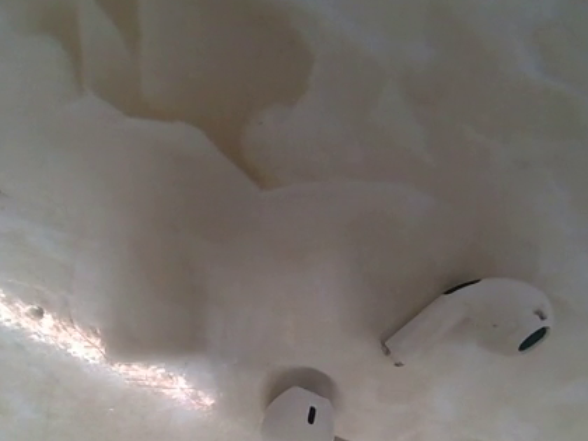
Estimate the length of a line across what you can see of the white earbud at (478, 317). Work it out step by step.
Actual size ~ 2.8 cm
Edges: (405, 325), (552, 311)
Size in pixels = sqrt((552 - 405)**2 + (325 - 311)**2) = 148 px
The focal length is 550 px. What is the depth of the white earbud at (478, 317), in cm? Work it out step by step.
Distance from the camera = focal length * actual size / size in pixels = 550 * 2.8 / 148 = 10.4 cm
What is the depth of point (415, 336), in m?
0.11
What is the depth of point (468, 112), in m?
0.10
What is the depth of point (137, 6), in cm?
8.6
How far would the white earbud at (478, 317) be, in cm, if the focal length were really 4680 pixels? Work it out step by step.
Distance from the camera = focal length * actual size / size in pixels = 4680 * 2.8 / 148 = 88.5 cm
